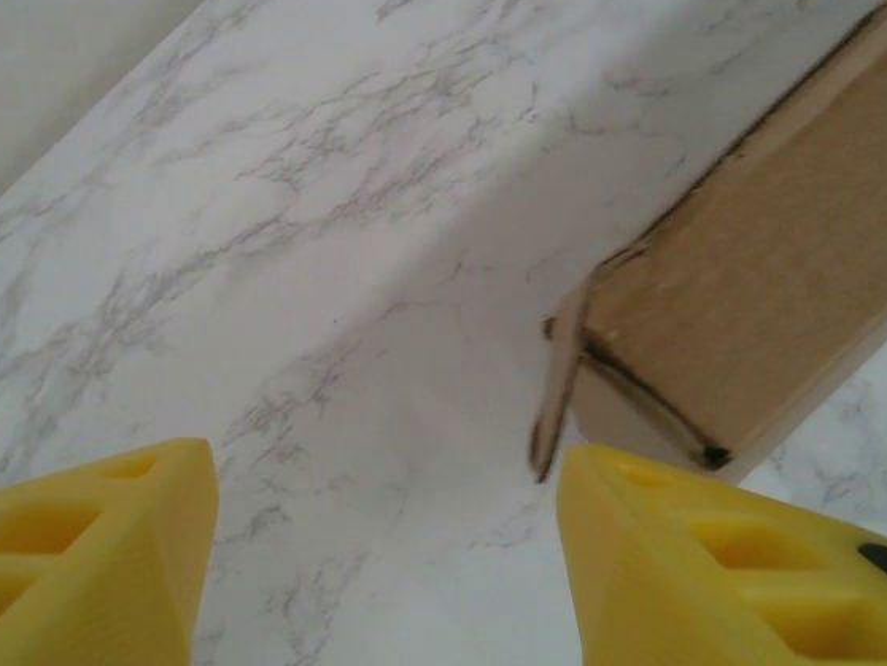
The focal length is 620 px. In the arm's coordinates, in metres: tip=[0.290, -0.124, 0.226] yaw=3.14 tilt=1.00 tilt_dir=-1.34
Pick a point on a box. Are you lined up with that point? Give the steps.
Box: at (711, 333)
Spot straight below the gripper: (551, 543)
Gap right in the picture ≈ 0.058 m
Gap up in the picture ≈ 0.036 m
Picture right, in the arm's axes = (cos(yaw), sin(yaw)) = (cos(3.14), sin(3.14)) = (-1.000, 0.002)
Picture up, in the arm's axes = (-sin(yaw), cos(yaw)) = (-0.002, -1.000)
Move = gap right × picture right + gap up × picture up = 0.058 × (-1.000, 0.002) + 0.036 × (-0.002, -1.000) = (-0.058, -0.036) m
Goal = tip + move = (0.290, -0.124) + (-0.058, -0.036) = (0.232, -0.160) m
Distance to move = √((-0.058)² + (-0.036)²) = 0.068 m
Lined up (within 0.02 m)? 0.068 ≥ 0.02, so no
